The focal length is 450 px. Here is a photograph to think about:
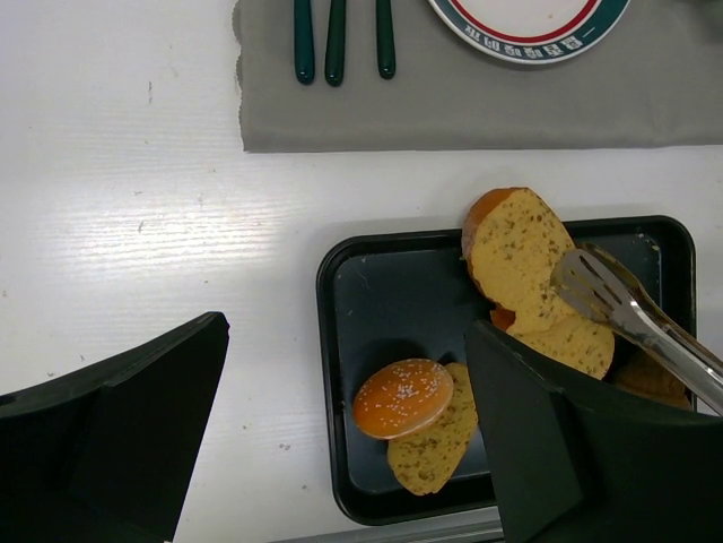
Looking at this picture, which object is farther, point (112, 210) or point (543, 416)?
point (112, 210)

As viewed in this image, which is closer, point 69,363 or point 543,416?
point 543,416

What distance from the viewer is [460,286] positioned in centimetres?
38.6

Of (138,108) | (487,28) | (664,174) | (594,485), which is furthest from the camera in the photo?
(664,174)

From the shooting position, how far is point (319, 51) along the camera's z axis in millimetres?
345

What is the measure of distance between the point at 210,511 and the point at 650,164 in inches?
19.56

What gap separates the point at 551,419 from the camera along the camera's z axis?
83 millimetres

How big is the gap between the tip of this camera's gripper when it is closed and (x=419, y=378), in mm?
206

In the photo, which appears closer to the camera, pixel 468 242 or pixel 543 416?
pixel 543 416

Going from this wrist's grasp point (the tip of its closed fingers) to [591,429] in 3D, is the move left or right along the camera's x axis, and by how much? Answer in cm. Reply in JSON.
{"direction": "right", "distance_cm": 4.2}

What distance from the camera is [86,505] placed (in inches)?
2.99

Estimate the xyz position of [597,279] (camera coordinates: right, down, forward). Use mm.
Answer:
(176, 3, 329)

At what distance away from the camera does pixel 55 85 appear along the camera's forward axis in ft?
1.07

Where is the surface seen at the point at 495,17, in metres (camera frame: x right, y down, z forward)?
(0.110, -0.212, 0.362)

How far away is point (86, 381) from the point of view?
86 millimetres

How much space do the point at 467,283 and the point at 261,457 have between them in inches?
9.01

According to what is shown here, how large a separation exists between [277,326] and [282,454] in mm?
110

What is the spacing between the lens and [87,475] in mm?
76

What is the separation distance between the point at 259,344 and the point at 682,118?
0.42 meters

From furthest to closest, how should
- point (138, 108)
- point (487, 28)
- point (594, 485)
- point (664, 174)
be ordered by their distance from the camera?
point (664, 174)
point (487, 28)
point (138, 108)
point (594, 485)

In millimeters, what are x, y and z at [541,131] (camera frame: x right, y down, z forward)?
(154, -123, 377)

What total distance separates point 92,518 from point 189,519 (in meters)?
0.34

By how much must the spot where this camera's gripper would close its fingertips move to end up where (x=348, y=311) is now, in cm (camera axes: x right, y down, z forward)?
(-0.5, 1.3, 22.3)

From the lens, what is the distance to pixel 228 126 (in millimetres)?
347

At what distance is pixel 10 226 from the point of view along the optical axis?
0.33 m

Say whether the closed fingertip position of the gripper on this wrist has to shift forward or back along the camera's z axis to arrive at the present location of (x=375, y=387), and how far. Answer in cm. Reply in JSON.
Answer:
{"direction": "forward", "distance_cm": 19.7}

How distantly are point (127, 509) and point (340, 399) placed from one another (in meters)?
0.29
